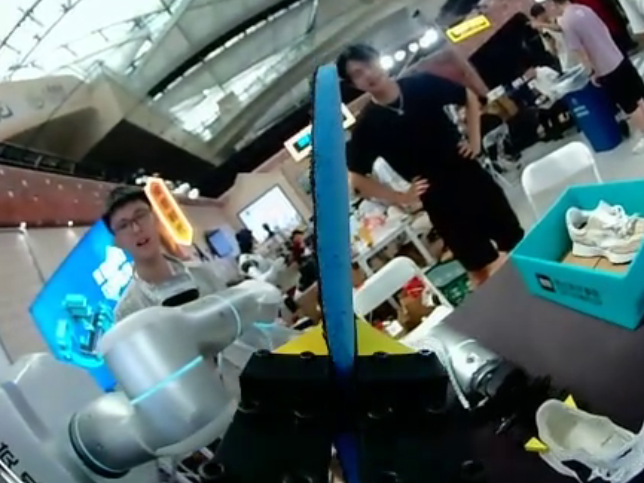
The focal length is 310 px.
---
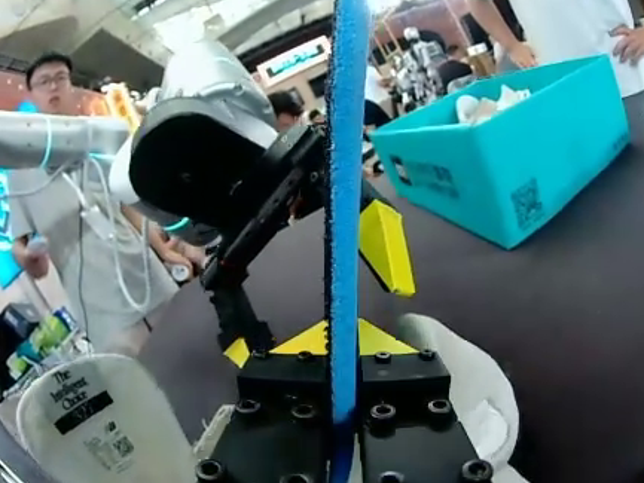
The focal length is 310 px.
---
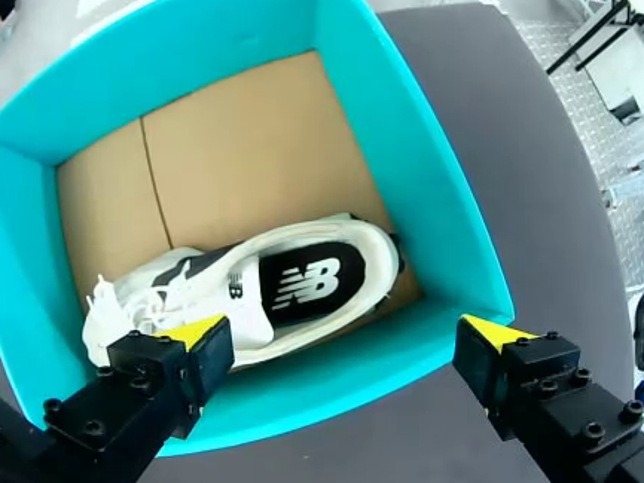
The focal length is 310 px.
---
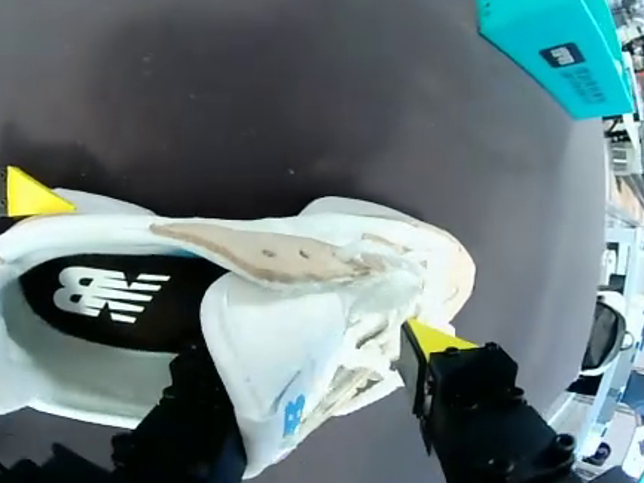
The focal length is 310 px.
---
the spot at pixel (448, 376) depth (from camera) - 75 millimetres
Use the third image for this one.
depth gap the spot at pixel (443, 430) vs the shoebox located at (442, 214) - 93 millimetres
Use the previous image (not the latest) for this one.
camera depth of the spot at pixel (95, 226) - 280 millimetres
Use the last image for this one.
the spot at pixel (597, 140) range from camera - 522 millimetres
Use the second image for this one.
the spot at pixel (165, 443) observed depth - 109 millimetres
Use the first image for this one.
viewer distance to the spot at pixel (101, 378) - 1132 millimetres
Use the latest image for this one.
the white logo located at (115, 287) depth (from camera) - 119 millimetres
